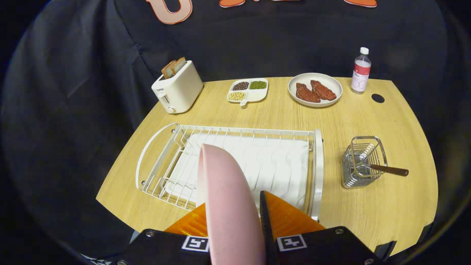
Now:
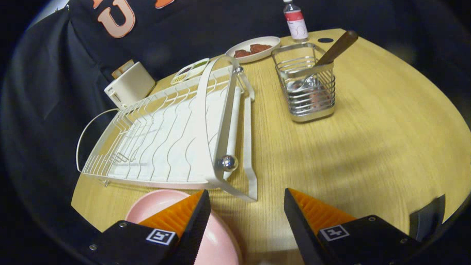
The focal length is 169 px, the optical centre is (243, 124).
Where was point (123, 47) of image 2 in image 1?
[170, 35]
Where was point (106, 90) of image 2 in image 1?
[155, 88]
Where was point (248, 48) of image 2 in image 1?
[309, 85]
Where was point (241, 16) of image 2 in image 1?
[308, 42]
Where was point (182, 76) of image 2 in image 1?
[240, 95]
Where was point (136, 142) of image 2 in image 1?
[197, 162]
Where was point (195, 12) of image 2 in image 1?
[264, 24]
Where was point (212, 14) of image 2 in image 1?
[280, 31]
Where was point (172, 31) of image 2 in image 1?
[232, 36]
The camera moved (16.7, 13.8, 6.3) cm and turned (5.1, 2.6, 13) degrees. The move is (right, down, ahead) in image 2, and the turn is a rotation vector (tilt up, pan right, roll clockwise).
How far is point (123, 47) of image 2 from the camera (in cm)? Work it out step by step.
Match in image 1: (170, 35)
Lens distortion: too large to triangulate
Depth ≈ 68.6 cm
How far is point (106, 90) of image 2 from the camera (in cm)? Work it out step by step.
Match in image 1: (155, 88)
Lens distortion: too large to triangulate
Depth ≈ 49.9 cm
